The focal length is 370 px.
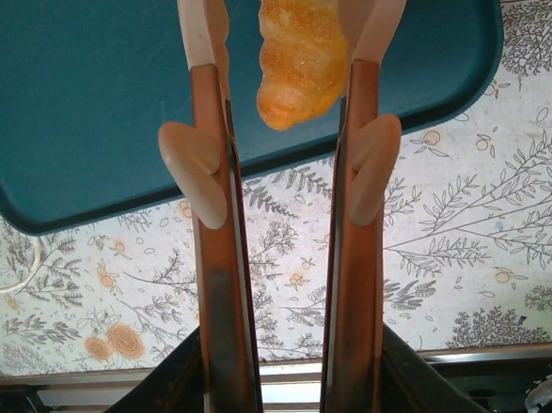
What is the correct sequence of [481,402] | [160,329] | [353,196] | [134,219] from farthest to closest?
[160,329] → [134,219] → [481,402] → [353,196]

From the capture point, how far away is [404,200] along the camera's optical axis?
0.716 feet

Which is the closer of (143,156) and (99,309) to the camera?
(143,156)

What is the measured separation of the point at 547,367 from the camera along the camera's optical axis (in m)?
0.219

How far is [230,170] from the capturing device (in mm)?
86

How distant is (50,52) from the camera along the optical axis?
0.831 ft

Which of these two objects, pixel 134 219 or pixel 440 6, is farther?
pixel 134 219

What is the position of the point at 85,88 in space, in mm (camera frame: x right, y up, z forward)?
(-131, 81, 254)

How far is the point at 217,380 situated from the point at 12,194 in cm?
32.3

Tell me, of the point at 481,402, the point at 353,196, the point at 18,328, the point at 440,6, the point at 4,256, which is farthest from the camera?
the point at 18,328

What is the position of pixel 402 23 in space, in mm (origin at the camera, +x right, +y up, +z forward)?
(63, 92, 184)

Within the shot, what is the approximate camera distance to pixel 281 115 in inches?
6.13

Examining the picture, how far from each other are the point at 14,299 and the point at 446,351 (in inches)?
15.85

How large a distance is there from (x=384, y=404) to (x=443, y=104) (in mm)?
166

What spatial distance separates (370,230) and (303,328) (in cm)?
21.6

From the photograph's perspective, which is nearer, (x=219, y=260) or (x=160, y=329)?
(x=219, y=260)

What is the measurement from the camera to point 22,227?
31.1 centimetres

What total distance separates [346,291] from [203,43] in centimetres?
7.3

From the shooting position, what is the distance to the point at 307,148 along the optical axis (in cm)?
22.0

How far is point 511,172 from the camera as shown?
196mm

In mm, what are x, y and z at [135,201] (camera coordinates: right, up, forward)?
(-104, 4, 274)

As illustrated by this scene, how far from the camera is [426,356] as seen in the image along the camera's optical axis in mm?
249

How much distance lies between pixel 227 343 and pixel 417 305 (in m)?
0.198
